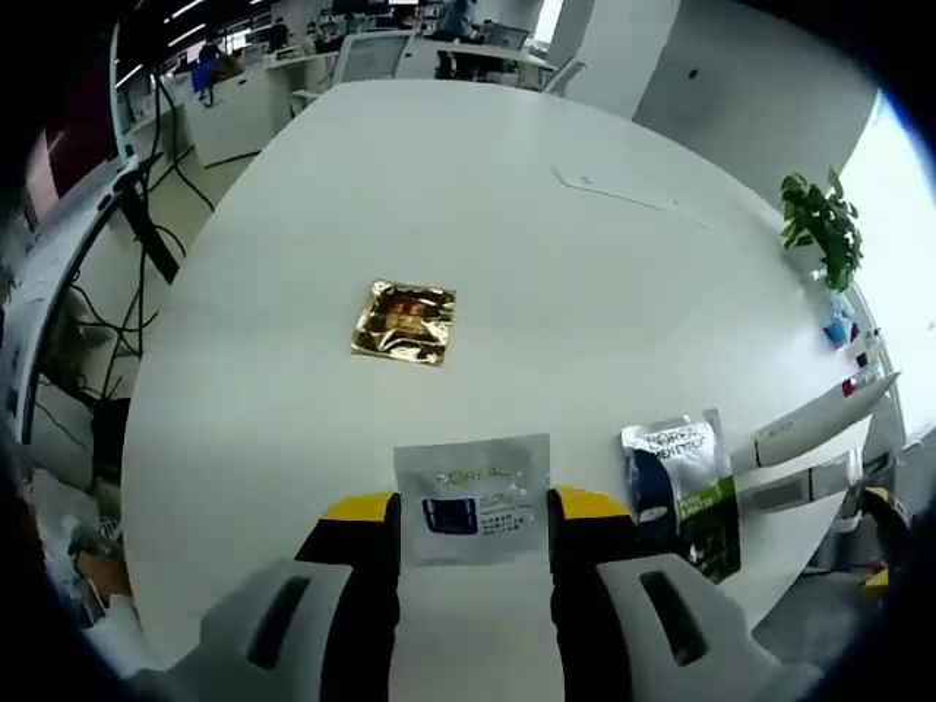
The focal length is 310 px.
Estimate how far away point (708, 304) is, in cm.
28.4
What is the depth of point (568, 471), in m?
0.176
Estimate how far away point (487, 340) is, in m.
0.214
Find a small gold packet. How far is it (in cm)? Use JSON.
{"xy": [404, 322], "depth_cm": 21.0}
